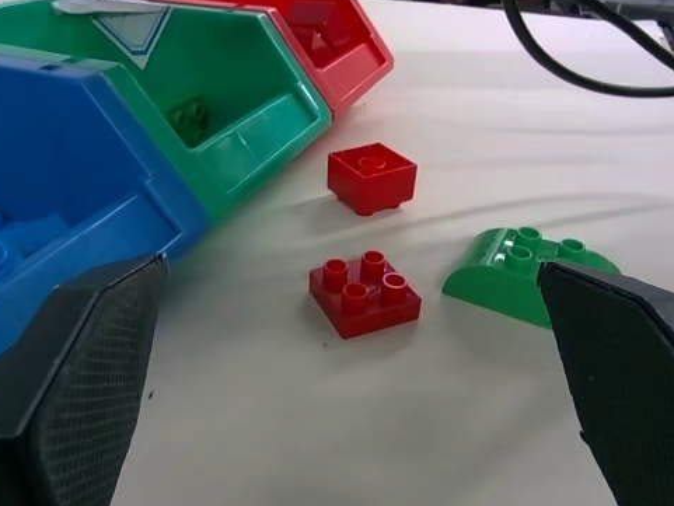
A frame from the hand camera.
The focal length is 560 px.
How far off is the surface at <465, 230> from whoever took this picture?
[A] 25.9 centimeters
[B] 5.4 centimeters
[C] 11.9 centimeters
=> [A] 25.9 centimeters
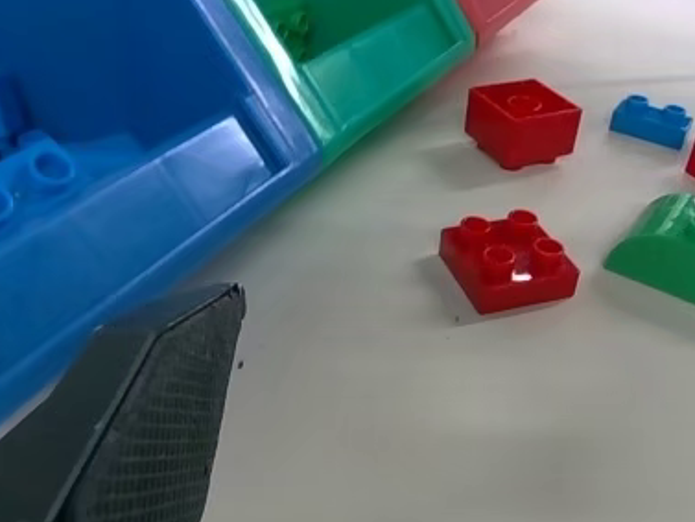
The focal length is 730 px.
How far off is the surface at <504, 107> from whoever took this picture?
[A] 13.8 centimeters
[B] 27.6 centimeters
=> [B] 27.6 centimeters
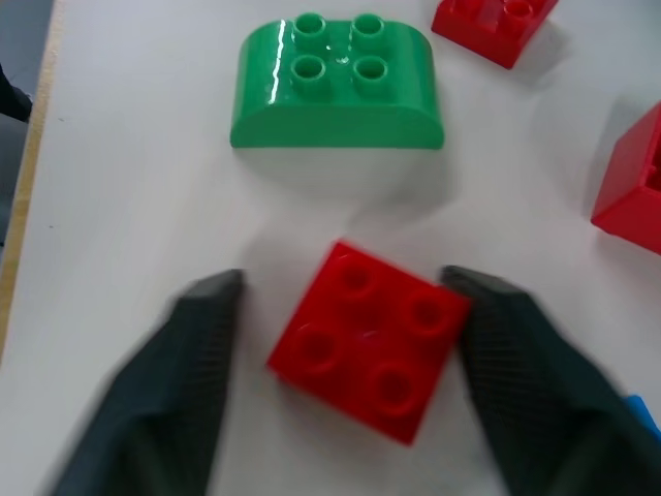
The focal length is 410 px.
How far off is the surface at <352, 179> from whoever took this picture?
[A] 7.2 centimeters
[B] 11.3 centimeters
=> [B] 11.3 centimeters
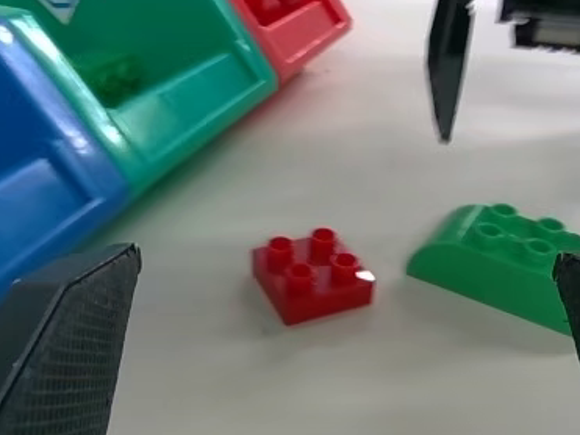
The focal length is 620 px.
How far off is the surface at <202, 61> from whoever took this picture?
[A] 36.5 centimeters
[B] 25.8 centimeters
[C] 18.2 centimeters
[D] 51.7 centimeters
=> [B] 25.8 centimeters
